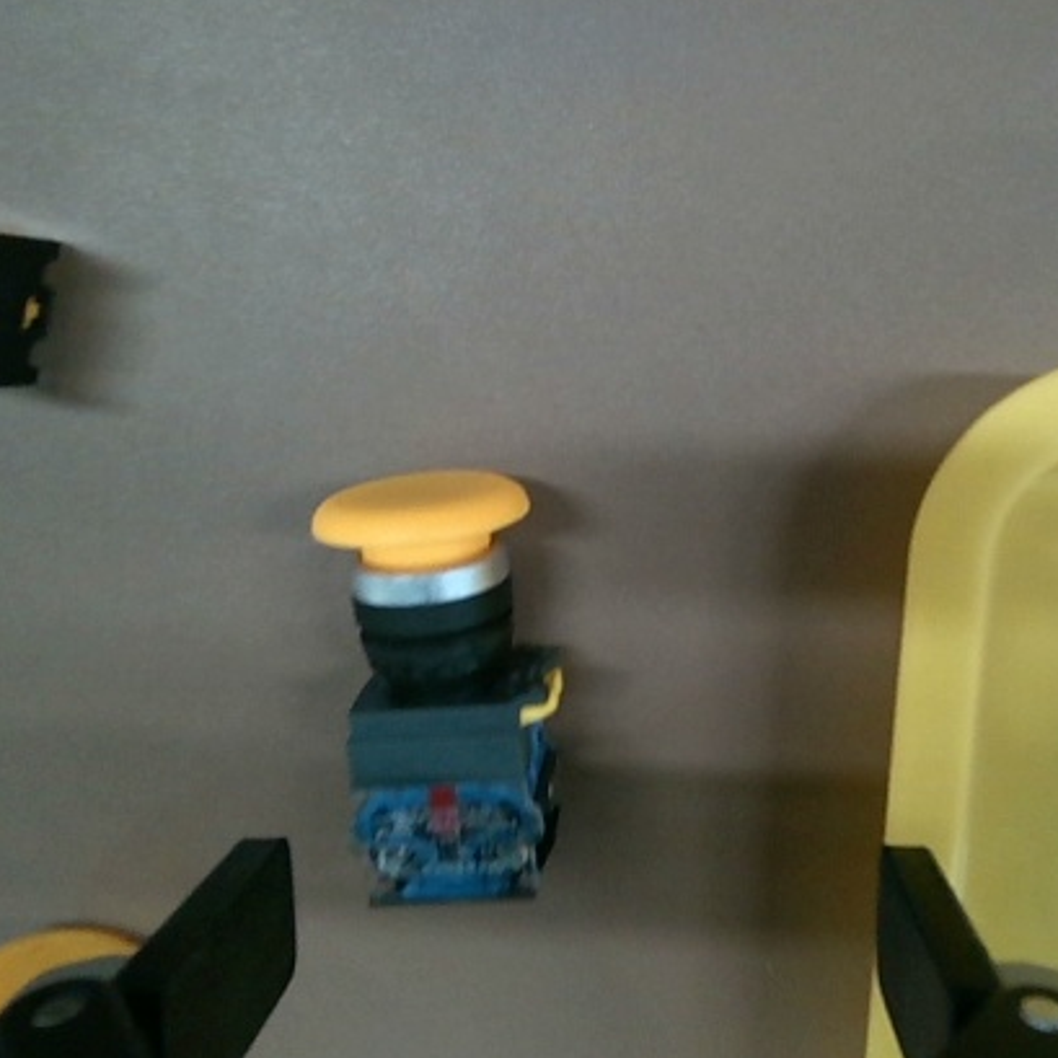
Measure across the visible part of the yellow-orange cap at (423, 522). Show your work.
True span ≈ 3.6 cm
Endpoints: (314, 535), (525, 511)
Span in pixels = √((525 − 314)² + (535 − 511)²) = 212 px
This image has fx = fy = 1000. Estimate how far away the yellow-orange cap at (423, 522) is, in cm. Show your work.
Distance from the camera = focal length × true span ÷ span in pixels = 1000 × 3.6 ÷ 212 = 17.0 cm
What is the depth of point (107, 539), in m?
0.20
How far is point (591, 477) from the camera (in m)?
0.20
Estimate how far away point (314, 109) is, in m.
0.19
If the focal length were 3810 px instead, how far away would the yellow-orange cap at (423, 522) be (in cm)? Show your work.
Distance from the camera = focal length × true span ÷ span in pixels = 3810 × 3.6 ÷ 212 = 64.7 cm
